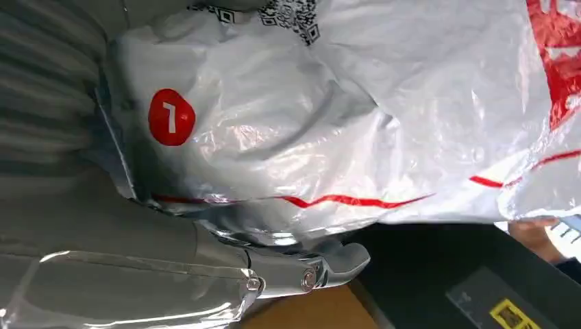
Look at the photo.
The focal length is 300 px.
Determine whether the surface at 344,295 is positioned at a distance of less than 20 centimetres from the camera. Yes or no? No.
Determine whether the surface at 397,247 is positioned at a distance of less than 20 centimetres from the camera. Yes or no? No.
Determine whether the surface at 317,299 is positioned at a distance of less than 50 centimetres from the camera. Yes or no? Yes.
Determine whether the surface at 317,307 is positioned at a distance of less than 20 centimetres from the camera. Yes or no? No.
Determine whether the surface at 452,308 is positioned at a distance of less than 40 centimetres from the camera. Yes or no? Yes.
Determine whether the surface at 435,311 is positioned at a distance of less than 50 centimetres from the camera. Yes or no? Yes.
